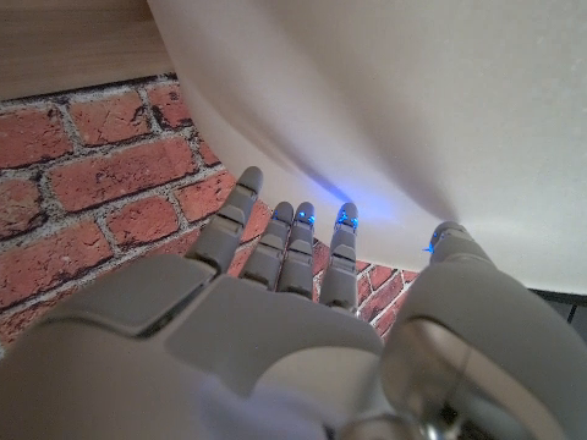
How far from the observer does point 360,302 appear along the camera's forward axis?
2.228 ft

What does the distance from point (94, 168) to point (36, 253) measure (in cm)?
12.0

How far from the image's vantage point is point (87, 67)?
364 mm

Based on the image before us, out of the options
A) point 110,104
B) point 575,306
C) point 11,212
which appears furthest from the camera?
point 575,306

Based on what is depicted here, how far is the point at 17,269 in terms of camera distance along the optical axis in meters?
0.37

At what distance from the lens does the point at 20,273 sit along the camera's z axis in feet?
1.21

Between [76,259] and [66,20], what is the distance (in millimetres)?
260

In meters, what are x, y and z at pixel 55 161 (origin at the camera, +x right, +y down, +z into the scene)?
(-0.304, -0.068, 0.389)

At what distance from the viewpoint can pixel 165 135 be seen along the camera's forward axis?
45.4cm

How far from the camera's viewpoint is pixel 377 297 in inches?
28.22

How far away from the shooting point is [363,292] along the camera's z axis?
0.69 meters

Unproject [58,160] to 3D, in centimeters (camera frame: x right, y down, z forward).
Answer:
(-30.2, -7.0, 39.1)

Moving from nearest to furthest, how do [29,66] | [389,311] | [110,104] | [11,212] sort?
[29,66], [11,212], [110,104], [389,311]

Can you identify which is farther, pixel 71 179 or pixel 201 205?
pixel 201 205

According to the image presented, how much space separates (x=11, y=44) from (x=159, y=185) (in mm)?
198

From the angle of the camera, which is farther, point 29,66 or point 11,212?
point 11,212

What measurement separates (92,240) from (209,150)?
20.6 cm

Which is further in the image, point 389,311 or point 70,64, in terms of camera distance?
point 389,311

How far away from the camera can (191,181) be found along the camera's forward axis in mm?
472

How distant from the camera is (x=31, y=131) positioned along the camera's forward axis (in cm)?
37.9

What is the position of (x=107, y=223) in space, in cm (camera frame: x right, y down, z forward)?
(-25.9, 0.5, 41.3)

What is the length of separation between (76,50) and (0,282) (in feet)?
0.87

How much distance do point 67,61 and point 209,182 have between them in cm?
21.1
